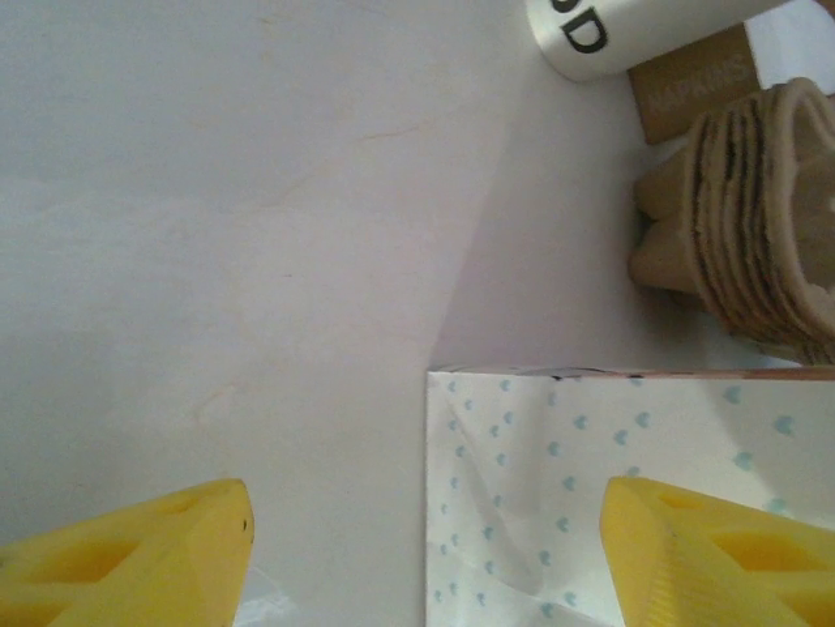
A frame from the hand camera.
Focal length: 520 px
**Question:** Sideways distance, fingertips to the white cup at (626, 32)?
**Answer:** Best guess: 0.082 m right.

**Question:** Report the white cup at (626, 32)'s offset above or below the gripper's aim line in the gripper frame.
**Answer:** 0.085 m up relative to the gripper axis.

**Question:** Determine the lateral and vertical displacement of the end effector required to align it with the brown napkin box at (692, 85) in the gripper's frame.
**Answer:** It's 0.132 m right and 0.064 m up.

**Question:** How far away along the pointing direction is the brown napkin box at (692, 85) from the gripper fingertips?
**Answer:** Something like 0.206 m.

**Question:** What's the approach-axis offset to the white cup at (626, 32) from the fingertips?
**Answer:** That'd be 0.166 m.

